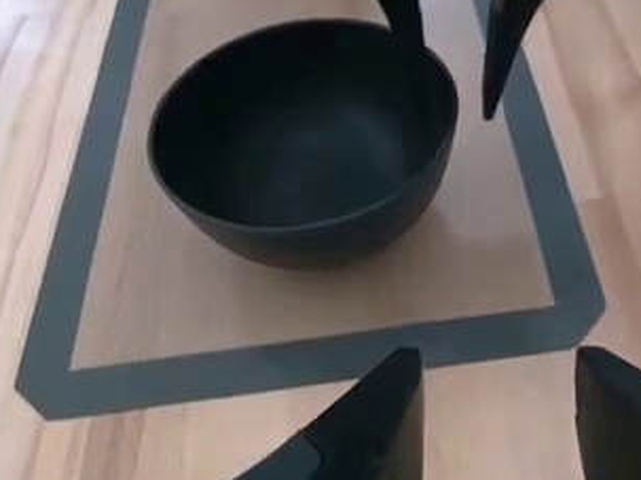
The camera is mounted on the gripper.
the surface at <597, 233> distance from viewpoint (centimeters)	35.2
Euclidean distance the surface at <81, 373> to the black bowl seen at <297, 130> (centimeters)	16.7
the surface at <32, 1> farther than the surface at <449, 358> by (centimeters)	27.0
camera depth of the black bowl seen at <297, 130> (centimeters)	39.0
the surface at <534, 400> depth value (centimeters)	30.3
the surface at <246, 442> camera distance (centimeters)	32.0
